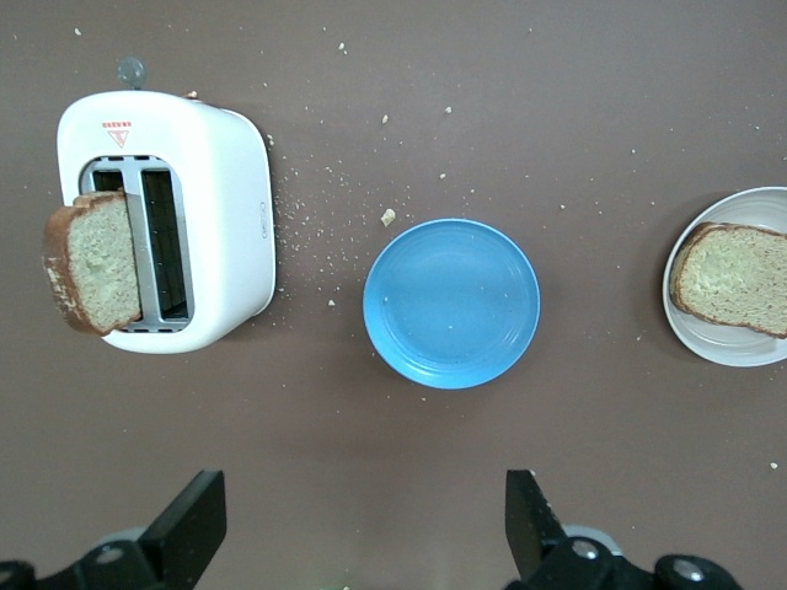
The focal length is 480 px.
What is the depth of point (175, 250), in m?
0.418
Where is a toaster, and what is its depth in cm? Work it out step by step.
Location: (187, 159)
Opposite edges: (157, 92), (179, 352)
Size in pixels = √((179 − 157)² + (352 − 92)²) = 261 px
Physical size ≈ 21.6 cm
Depth = focal length × physical size / size in pixels = 480 × 21.6 / 261 = 39.7 cm
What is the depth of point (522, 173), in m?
0.521
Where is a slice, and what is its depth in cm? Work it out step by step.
Location: (89, 245)
Opposite edges: (81, 196), (98, 333)
Size in pixels = √((98 − 81)² + (333 − 196)²) = 138 px
Physical size ≈ 10.4 cm
Depth = focal length × physical size / size in pixels = 480 × 10.4 / 138 = 36.2 cm
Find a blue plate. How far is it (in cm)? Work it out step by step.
Location: (451, 301)
Opposite edges: (363, 304), (539, 304)
Size in pixels = 539 − 363 = 176 px
Physical size ≈ 19.8 cm
Depth = focal length × physical size / size in pixels = 480 × 19.8 / 176 = 54.0 cm
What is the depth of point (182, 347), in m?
0.419
